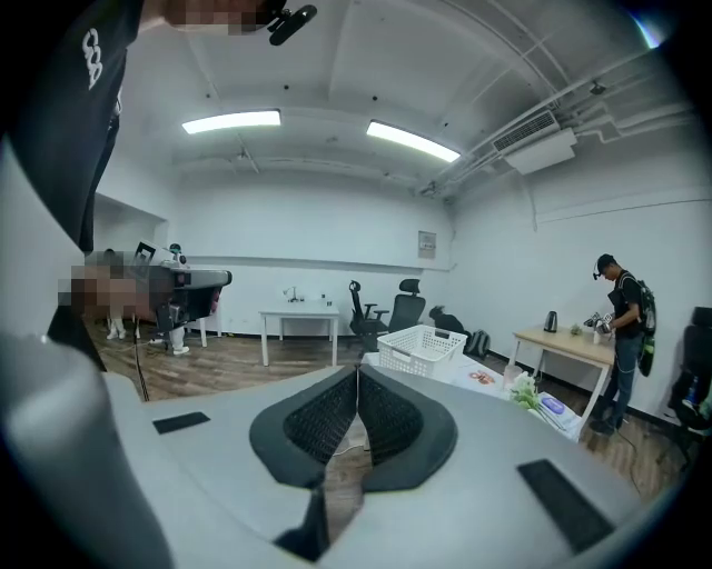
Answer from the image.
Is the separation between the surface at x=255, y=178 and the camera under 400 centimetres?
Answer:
Yes
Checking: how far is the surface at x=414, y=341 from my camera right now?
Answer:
83 centimetres
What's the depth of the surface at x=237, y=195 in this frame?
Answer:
250 centimetres
